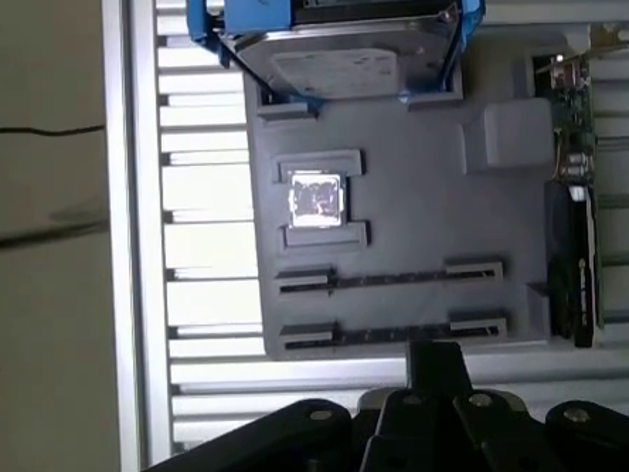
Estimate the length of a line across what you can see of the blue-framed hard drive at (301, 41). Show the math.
Real size ≈ 11.6 cm
Edge pixels: (199, 45), (471, 35)
Size in pixels = √((471 - 199)² + (45 - 35)²) = 272 px
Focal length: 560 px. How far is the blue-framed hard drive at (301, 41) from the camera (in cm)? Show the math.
Depth = focal length × real size / size in pixels = 560 × 11.6 / 272 = 23.9 cm
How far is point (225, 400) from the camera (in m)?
0.380
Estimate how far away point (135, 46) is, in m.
0.378
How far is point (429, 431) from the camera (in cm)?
9.7
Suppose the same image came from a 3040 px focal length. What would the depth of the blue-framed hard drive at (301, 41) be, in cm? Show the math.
Depth = focal length × real size / size in pixels = 3040 × 11.6 / 272 = 129.6 cm
